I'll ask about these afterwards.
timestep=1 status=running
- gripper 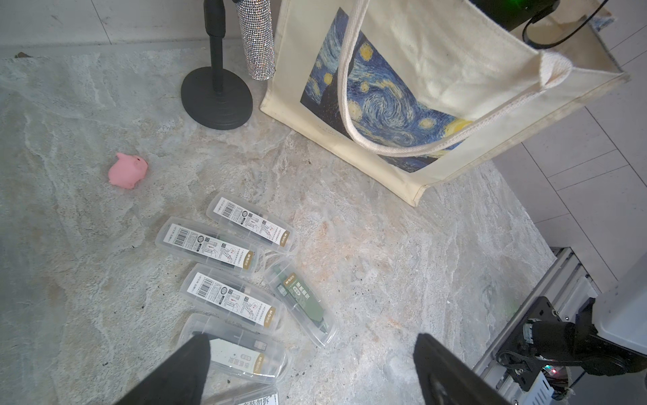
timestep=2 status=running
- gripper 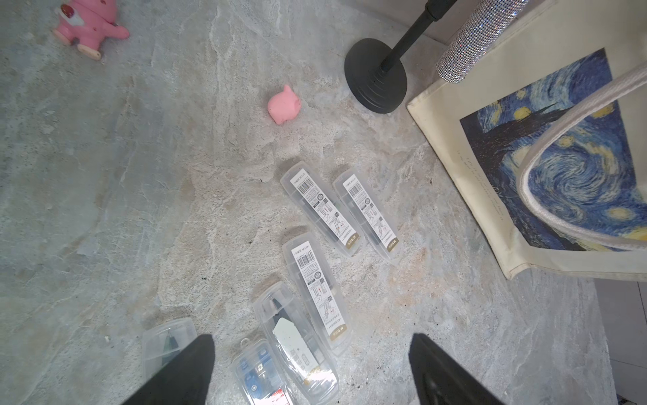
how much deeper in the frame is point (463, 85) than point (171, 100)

Point (463, 85) sits 6.3 cm further back.

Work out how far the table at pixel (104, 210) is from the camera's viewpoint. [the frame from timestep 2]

Maybe 21.3 cm.

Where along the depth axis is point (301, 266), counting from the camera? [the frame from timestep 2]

It's about 26.0 cm away.

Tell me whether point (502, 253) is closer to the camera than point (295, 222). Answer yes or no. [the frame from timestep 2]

No

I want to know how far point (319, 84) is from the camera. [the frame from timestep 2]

Around 32.6 cm.

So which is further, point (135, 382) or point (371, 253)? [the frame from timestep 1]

Point (371, 253), it's more distant.

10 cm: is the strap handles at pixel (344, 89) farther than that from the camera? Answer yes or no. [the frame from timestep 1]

Yes

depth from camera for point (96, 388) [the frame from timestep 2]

It's about 19.2 cm away.

